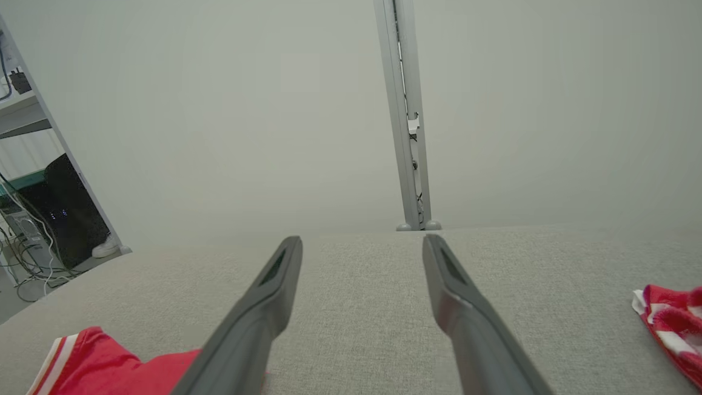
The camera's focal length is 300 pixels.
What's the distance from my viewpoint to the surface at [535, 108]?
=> 0.596m.
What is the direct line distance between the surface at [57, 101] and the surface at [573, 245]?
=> 1.270m.
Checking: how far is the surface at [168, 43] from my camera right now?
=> 0.726m.
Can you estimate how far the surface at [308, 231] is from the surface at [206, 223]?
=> 0.328m.
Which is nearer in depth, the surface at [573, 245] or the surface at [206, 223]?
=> The surface at [573, 245].
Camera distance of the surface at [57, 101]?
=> 0.866m.
